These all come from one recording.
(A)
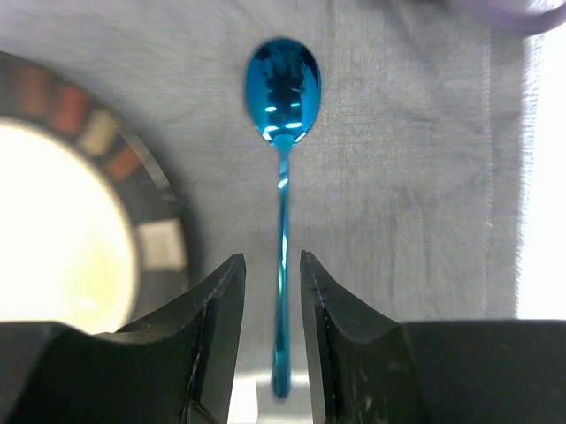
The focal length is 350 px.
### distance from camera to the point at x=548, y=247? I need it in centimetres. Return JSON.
{"estimate_cm": 20.7}

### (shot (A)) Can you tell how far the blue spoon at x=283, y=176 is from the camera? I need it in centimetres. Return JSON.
{"estimate_cm": 19.4}

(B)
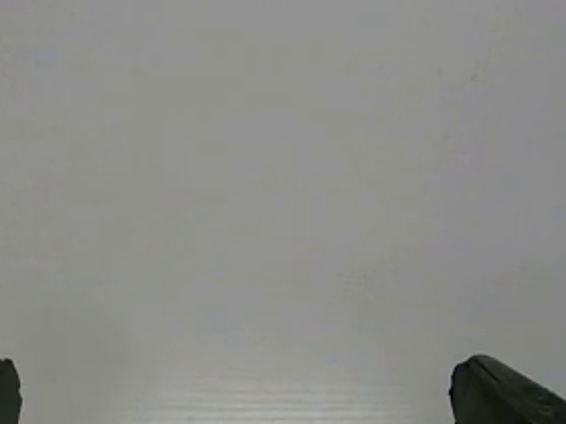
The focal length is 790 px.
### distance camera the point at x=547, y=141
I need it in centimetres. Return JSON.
{"estimate_cm": 56.9}

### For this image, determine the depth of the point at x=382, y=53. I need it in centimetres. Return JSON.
{"estimate_cm": 53.3}

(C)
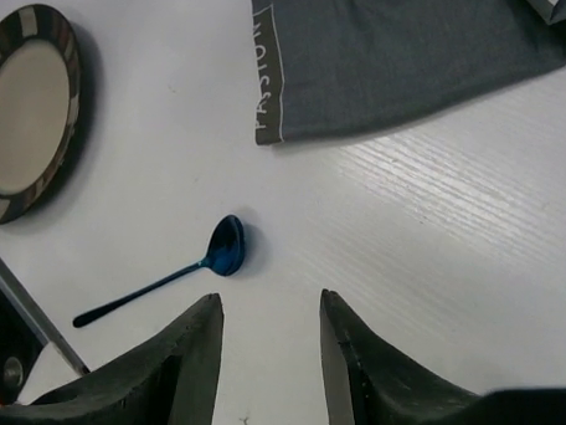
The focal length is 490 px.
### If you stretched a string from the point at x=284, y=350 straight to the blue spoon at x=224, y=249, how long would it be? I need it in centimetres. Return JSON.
{"estimate_cm": 8.0}

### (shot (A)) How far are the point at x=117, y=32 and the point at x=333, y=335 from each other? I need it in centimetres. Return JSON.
{"estimate_cm": 19.1}

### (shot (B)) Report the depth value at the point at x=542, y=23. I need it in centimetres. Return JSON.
{"estimate_cm": 61.7}

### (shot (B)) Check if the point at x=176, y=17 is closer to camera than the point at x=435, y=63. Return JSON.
{"estimate": true}

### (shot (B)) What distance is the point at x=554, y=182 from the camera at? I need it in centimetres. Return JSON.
{"estimate_cm": 55.8}

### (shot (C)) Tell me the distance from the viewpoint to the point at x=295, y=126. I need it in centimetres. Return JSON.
{"estimate_cm": 32.6}

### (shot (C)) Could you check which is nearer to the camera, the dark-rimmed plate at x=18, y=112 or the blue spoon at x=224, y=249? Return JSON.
{"estimate": "blue spoon"}

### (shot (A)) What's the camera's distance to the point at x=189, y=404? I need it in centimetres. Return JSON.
{"estimate_cm": 6.7}

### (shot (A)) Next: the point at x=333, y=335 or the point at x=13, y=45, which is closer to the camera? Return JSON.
{"estimate": "point at x=333, y=335"}

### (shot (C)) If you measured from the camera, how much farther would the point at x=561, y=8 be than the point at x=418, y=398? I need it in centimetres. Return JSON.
{"estimate_cm": 16.7}

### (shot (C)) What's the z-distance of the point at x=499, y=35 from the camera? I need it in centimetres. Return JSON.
{"estimate_cm": 27.1}

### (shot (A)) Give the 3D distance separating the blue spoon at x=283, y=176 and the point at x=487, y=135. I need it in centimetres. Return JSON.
{"estimate_cm": 11.6}

